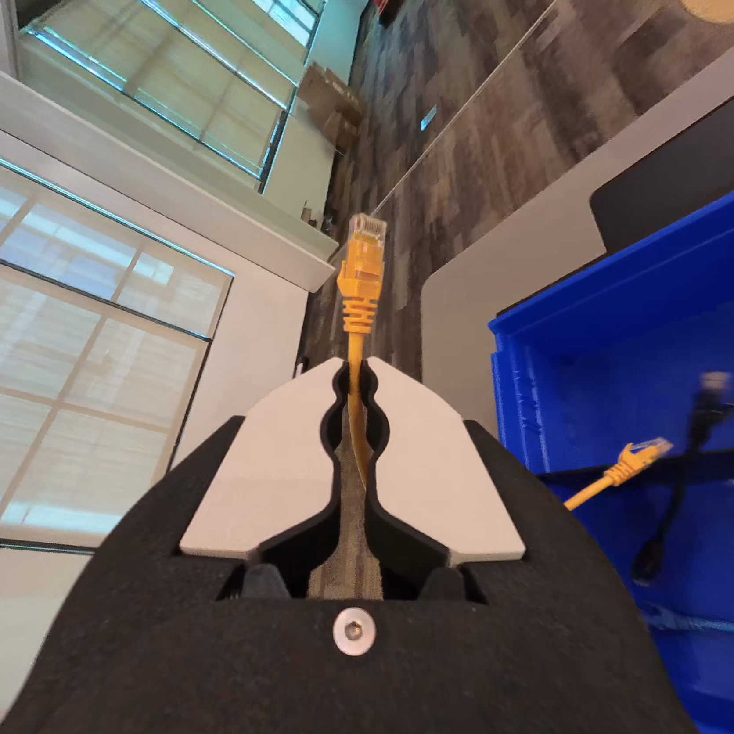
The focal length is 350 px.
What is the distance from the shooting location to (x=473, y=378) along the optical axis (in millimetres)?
471

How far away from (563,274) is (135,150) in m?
3.496

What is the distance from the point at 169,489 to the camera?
0.072 meters

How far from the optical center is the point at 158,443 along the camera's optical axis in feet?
7.558

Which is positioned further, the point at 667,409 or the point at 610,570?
the point at 667,409

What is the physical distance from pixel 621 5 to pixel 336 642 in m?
2.413

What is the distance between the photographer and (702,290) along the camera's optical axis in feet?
0.915

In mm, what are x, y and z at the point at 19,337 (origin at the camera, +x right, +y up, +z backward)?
(-2101, 177, -2105)

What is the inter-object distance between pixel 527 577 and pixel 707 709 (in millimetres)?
283

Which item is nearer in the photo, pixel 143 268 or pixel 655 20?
pixel 655 20

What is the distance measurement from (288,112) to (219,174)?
2.349 meters

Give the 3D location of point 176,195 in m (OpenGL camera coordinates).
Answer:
(-1.486, 1.334, -2.791)

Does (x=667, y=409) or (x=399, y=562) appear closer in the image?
(x=399, y=562)

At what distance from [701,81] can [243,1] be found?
683.5cm

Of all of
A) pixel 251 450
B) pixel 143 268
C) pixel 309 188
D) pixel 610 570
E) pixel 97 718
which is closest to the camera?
pixel 97 718

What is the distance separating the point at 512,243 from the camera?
0.506 m

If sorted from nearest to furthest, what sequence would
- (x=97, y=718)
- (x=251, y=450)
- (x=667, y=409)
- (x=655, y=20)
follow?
1. (x=97, y=718)
2. (x=251, y=450)
3. (x=667, y=409)
4. (x=655, y=20)

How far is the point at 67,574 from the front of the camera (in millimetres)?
1796

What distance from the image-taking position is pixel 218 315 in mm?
2953

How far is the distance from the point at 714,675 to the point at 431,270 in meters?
1.938

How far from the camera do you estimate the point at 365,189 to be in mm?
3507

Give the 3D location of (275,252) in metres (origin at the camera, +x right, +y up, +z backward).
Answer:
(-0.825, 1.025, -3.210)

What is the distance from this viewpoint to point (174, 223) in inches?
117.51
